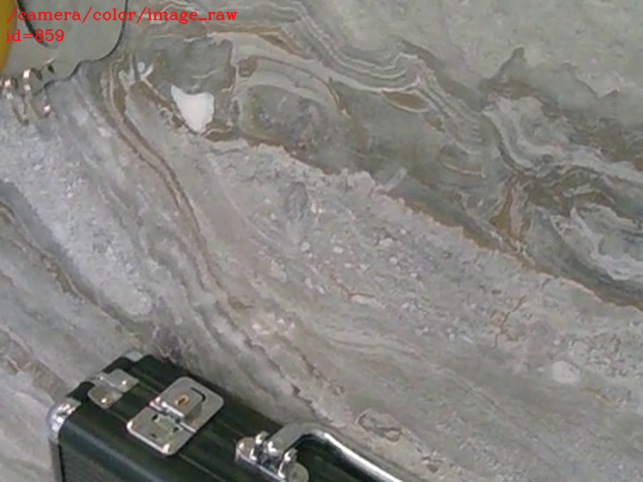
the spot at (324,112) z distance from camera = 249 mm
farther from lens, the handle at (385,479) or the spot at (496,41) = the handle at (385,479)
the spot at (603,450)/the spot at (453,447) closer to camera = the spot at (603,450)
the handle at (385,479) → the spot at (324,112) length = 166 mm
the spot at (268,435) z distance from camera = 298 mm
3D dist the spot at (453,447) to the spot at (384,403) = 36 mm
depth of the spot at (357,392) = 298 mm
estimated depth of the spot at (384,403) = 292 mm
